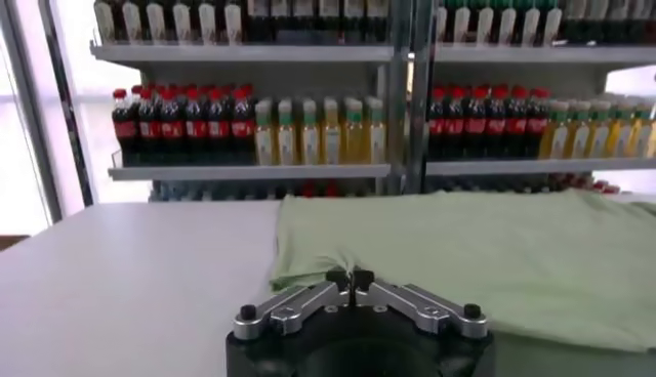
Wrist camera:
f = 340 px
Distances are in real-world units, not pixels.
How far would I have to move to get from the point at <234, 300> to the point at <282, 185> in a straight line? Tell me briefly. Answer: Around 105.1 cm, point to point.
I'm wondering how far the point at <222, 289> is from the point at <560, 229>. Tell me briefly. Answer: Just about 44.5 cm.
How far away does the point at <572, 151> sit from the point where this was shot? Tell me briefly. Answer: 115.3 cm, roughly.
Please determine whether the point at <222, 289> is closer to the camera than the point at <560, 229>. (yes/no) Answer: yes
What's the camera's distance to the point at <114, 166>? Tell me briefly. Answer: 108.8 cm from the camera.
